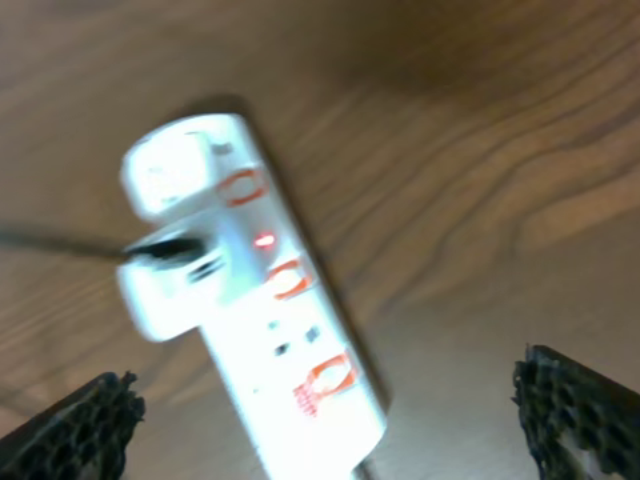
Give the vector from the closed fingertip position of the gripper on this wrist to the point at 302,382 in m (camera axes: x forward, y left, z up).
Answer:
(0.129, 0.007, -0.039)

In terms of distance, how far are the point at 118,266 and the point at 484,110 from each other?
236mm

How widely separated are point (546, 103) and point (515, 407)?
0.623 feet

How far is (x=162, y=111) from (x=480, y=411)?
0.25m

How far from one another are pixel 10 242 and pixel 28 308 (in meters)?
0.05

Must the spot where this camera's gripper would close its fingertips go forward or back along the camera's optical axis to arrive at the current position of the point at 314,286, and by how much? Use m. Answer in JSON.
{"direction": "forward", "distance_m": 0.136}

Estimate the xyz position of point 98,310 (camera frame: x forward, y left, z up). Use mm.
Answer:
(276, 144, -45)

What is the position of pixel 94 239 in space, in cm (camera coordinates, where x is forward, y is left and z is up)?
(27.6, 14.7, 0.0)

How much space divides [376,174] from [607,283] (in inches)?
5.06

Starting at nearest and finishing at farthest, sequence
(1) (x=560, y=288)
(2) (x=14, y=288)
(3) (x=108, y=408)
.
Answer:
(3) (x=108, y=408)
(1) (x=560, y=288)
(2) (x=14, y=288)

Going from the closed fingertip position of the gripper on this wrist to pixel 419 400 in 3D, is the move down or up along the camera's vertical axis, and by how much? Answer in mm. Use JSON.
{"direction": "down", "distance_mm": 53}

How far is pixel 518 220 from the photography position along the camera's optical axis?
22.7 centimetres

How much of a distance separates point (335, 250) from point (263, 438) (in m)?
0.11

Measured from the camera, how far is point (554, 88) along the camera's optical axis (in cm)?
22.4

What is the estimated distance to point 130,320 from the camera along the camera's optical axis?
0.891 ft

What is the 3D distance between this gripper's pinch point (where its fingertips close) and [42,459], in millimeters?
50

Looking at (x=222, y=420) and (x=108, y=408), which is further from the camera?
(x=222, y=420)

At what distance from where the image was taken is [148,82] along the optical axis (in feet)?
0.88

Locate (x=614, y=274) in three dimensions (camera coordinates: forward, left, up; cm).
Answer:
(21.8, -14.6, -1.7)

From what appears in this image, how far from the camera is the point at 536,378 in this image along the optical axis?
83 millimetres

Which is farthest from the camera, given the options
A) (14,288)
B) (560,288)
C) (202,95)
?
(14,288)

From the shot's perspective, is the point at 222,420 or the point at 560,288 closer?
the point at 560,288

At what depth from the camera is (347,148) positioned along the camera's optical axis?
244mm

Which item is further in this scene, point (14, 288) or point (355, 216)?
point (14, 288)

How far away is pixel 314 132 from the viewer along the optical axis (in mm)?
247

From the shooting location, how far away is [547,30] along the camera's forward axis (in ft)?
0.73

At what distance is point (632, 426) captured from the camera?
61mm
